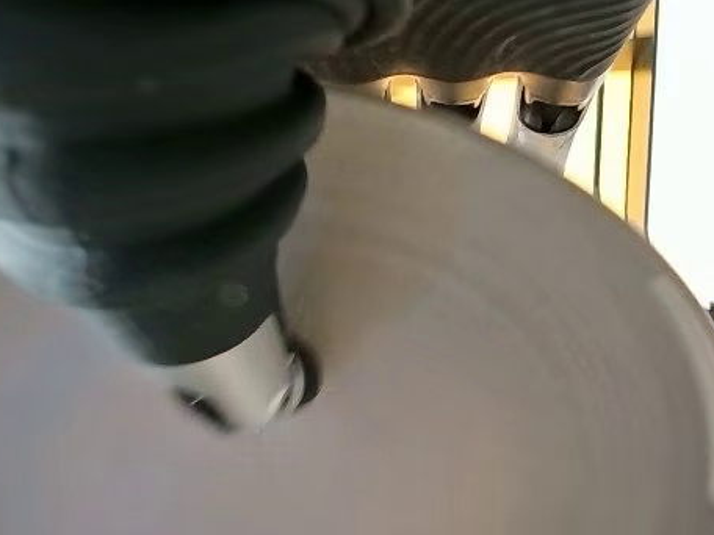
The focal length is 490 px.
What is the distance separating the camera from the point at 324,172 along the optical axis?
0.119 metres

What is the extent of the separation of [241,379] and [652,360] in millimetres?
98

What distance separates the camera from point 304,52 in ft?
0.223

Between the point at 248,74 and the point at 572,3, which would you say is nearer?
the point at 248,74

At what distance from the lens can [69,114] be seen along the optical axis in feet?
0.183

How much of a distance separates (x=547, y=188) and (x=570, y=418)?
0.229 feet

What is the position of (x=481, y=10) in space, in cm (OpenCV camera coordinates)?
(3.1, -6.2, 13.0)

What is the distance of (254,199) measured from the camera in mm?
74

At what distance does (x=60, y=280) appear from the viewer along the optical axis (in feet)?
0.227

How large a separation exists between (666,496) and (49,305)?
0.183 meters

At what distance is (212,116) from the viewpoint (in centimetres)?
6.3

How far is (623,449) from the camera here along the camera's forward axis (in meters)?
0.132

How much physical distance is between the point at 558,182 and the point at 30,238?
0.096 metres

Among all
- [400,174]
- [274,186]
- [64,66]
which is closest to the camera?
[64,66]

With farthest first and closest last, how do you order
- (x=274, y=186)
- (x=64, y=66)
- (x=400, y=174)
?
1. (x=400, y=174)
2. (x=274, y=186)
3. (x=64, y=66)

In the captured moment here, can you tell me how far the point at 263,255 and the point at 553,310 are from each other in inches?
3.10

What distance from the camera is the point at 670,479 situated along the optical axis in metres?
0.132

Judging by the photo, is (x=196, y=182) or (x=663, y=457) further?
(x=663, y=457)

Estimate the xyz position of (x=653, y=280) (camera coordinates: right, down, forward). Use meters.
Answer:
(0.068, 0.003, 0.111)

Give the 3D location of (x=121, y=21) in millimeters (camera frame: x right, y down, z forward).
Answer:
(-23, -24, 53)

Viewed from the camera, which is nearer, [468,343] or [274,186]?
[274,186]

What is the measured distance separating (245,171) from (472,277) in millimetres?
72

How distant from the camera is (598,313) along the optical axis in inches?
4.67
